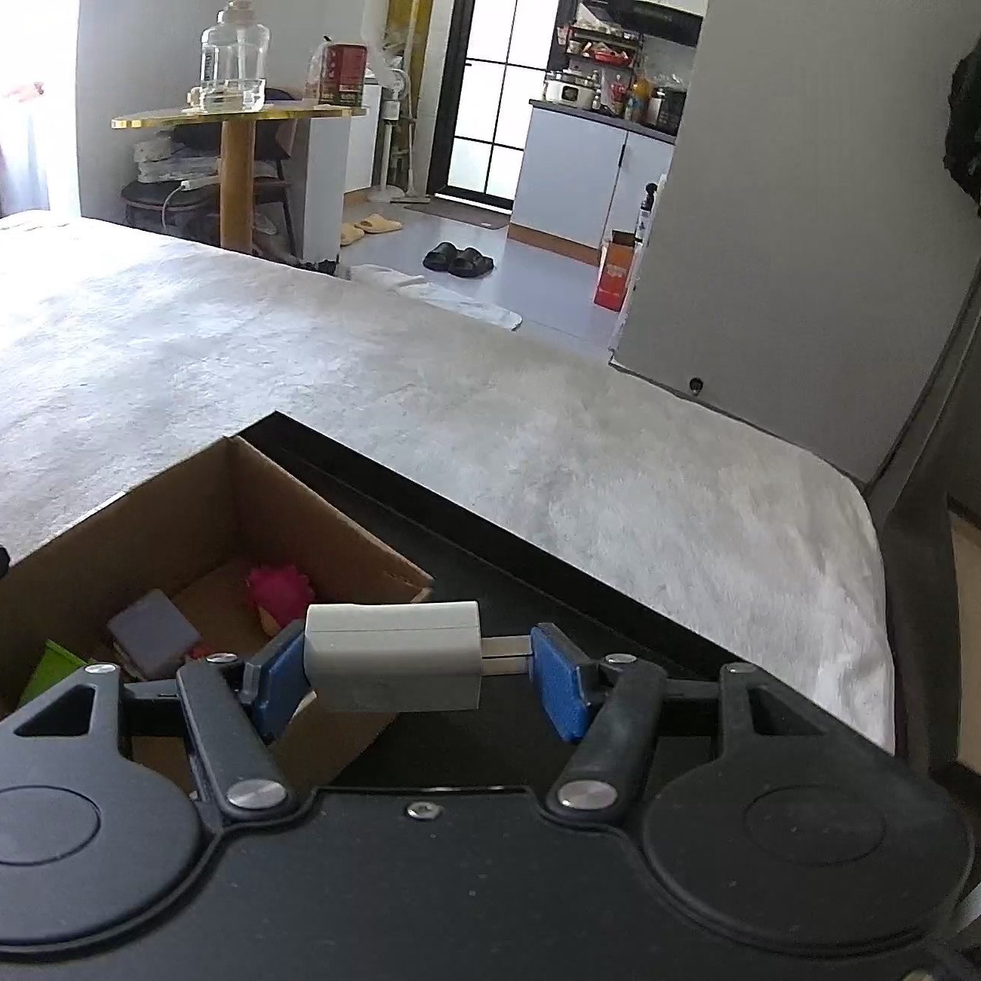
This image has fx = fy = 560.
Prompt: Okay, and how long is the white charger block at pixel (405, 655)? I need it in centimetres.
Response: About 3.9 centimetres.

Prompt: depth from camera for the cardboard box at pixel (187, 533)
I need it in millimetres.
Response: About 300 millimetres.

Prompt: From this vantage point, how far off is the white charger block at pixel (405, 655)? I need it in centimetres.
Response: About 11.9 centimetres.

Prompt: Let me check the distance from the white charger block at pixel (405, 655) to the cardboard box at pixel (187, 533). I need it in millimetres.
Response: About 224 millimetres.

